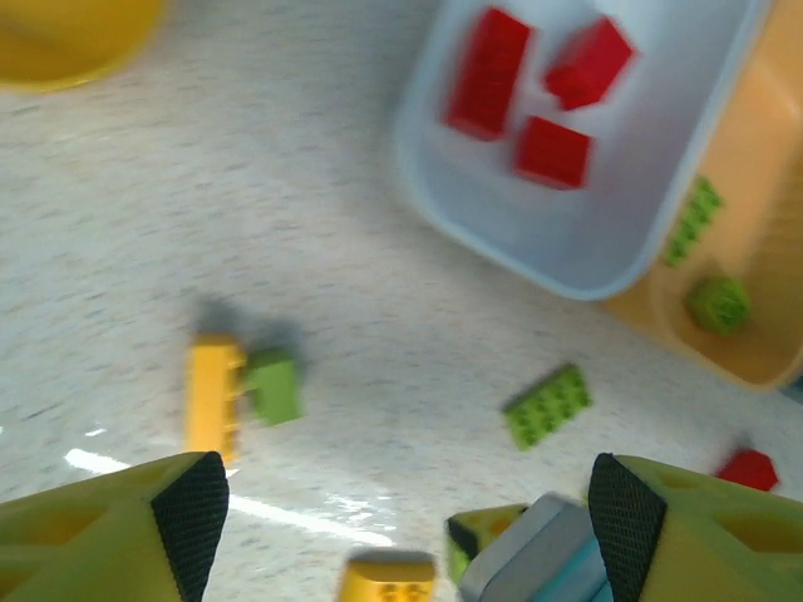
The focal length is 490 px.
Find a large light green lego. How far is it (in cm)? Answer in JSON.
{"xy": [545, 406], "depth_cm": 32.6}
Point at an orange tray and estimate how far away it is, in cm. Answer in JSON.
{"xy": [750, 243], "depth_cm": 38.2}
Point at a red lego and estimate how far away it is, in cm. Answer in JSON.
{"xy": [481, 100], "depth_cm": 26.5}
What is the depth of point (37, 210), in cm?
22.2
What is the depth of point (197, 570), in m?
0.084
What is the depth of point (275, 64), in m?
0.250
